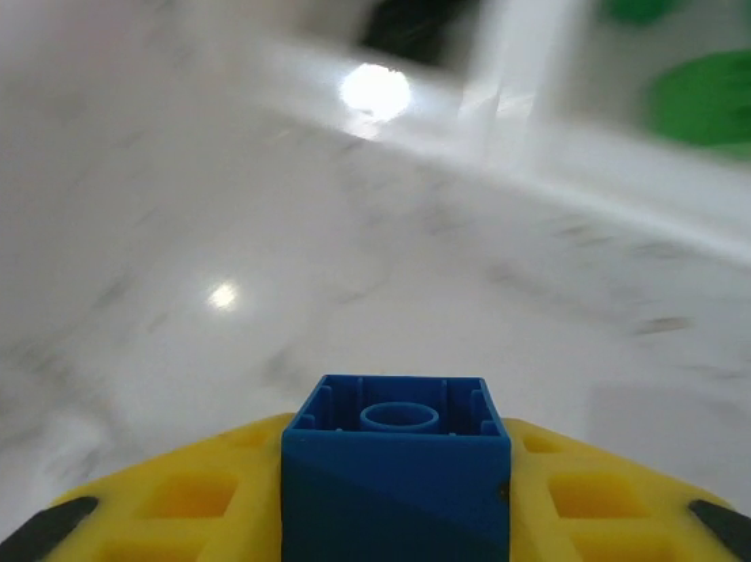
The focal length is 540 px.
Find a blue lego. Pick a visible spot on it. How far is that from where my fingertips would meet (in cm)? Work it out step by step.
Where the fingertips would meet: pixel (395, 446), depth: about 9.3 cm
Blue lego: pixel (395, 455), depth: about 7.4 cm
Forward = object depth - fingertip depth = 7.4 - 9.3 = -1.9 cm
Right of the fingertips: about 0.0 cm
Down from the fingertips: about -0.6 cm
Total distance = sqrt(forward^2 + right^2 + down^2) = sqrt((-1.9)^2 + 0.0^2 + (-0.6)^2) = 2.0 cm
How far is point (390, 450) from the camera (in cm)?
7.4
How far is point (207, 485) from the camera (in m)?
0.071
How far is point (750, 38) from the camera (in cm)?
19.8
